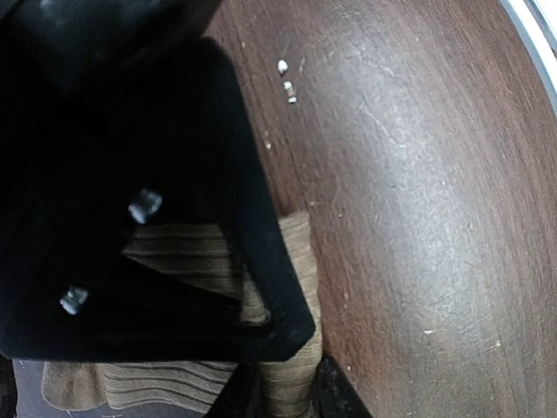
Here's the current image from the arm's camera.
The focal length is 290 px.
Q: Is the robot's tool lined up with the tan sock, allowing 2 centimetres of error?
A: Nope.
Q: How far in the gripper's pointing direction does the tan sock lie beyond the fingertips?
A: Around 2.1 centimetres forward.
